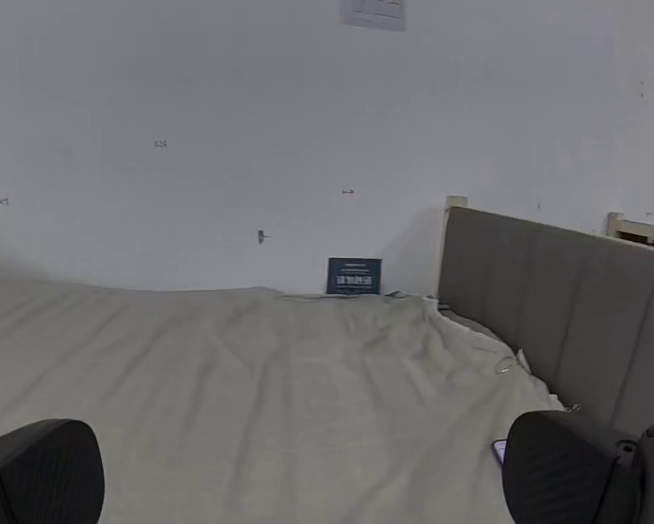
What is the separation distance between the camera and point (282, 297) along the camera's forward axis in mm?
1142

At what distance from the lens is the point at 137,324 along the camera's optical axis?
84.9 centimetres

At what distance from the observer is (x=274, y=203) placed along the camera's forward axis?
3.946 feet

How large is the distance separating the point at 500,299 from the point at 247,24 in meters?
1.089

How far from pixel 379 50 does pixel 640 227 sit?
123.1 cm

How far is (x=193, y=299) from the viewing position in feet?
3.542

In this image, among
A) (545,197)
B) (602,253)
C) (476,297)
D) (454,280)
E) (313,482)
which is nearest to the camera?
(313,482)

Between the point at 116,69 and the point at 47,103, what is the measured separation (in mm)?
284

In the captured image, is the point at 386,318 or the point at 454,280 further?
the point at 454,280

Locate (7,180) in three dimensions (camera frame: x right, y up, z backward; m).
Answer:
(-1.144, 0.272, -1.053)

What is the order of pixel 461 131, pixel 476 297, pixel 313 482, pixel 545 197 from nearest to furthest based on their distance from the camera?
pixel 313 482
pixel 476 297
pixel 461 131
pixel 545 197

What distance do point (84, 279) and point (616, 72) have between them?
7.485 ft

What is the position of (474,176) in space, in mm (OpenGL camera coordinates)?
(517, 289, -1266)

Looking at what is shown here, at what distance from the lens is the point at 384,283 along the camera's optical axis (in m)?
1.301

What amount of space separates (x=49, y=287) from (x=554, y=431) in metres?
1.326

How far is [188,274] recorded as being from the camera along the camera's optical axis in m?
1.212

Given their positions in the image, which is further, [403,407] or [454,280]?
[454,280]

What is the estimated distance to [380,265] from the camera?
50.70 inches

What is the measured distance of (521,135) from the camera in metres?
1.254

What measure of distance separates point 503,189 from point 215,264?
1.034 metres

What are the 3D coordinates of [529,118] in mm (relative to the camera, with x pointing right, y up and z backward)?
(755, 516, -1243)

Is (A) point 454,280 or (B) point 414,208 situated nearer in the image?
(A) point 454,280

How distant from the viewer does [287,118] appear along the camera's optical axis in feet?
3.777
